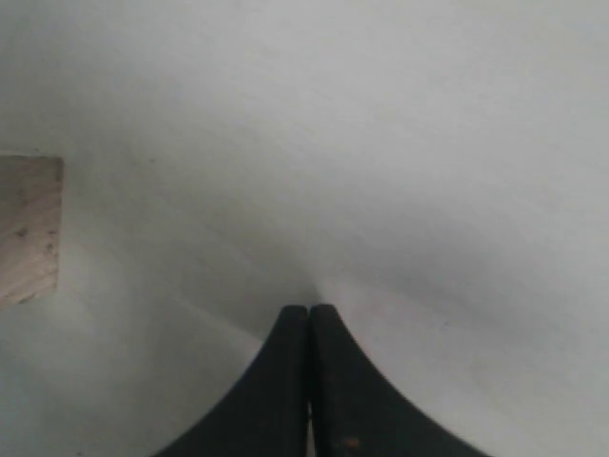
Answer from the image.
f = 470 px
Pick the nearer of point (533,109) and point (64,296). Point (533,109)
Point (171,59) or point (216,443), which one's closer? Point (216,443)
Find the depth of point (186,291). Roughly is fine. 151 mm
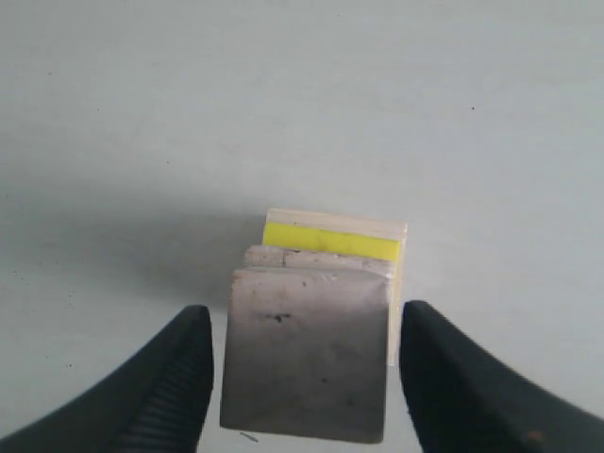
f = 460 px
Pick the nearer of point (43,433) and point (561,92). Point (43,433)
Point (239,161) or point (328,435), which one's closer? Point (328,435)
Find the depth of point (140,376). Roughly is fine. 83 mm
